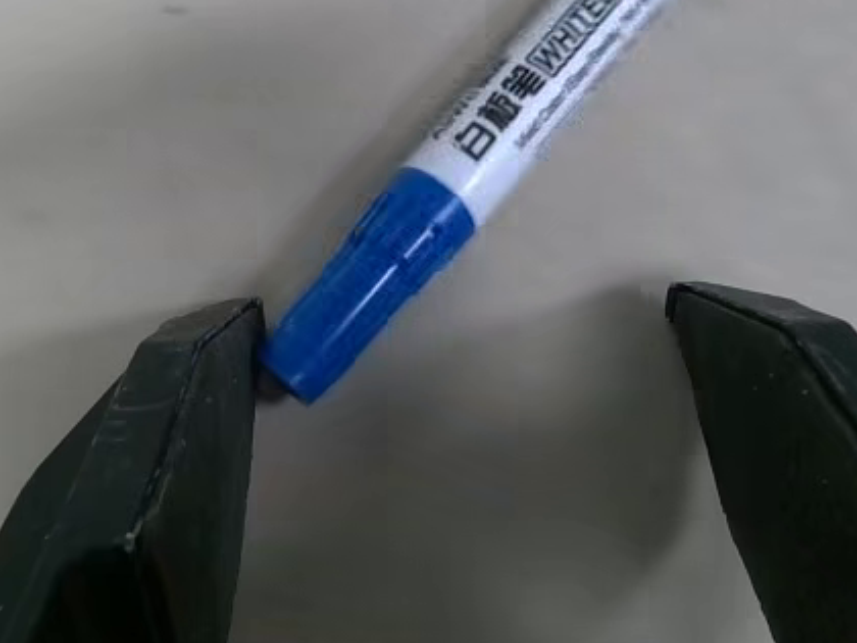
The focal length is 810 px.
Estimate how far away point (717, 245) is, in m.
0.11
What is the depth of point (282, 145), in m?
0.12
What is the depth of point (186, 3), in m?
0.12
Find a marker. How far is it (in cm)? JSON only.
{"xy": [549, 84], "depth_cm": 11.1}
